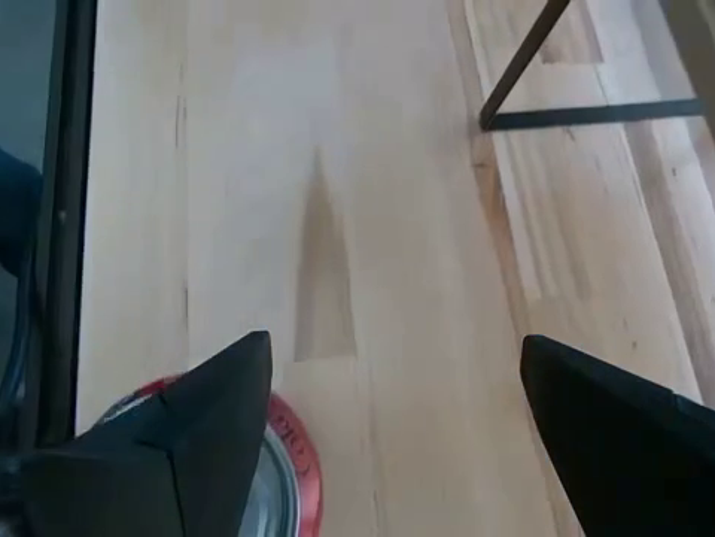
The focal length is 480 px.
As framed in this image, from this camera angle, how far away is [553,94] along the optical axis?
30.0cm

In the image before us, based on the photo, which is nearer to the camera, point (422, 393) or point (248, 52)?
point (422, 393)

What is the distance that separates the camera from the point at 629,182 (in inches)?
11.26

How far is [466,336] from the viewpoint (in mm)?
251

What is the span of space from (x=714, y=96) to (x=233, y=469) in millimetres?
157

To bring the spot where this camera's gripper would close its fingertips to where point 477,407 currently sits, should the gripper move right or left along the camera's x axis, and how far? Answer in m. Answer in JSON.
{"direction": "right", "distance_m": 0.048}

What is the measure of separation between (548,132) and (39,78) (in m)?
0.302

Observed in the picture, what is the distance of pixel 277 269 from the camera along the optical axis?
0.252 meters

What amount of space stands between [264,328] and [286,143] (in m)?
0.105

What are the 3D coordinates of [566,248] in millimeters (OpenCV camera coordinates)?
(118, -11, 270)

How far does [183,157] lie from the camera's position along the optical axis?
26.5 cm

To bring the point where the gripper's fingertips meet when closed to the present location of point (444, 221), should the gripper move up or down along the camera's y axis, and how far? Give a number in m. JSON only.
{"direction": "up", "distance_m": 0.044}

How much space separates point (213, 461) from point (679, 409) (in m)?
0.069

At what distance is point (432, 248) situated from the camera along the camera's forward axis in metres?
0.263

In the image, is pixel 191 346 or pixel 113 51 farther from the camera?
pixel 113 51

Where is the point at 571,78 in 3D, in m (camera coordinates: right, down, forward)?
(0.136, -0.121, 0.304)

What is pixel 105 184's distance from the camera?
25.7cm

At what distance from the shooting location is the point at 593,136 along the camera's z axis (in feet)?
0.962

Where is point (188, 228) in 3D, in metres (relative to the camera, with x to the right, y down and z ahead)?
(-0.089, -0.021, 0.254)

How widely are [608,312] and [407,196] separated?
12.7 centimetres

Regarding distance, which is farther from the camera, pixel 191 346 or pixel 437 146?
pixel 437 146

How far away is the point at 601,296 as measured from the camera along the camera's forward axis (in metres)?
0.264

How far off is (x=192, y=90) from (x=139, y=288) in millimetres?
119

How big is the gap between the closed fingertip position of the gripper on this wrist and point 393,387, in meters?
0.137

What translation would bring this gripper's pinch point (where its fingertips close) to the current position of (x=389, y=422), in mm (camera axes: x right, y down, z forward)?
(4, 57, 126)
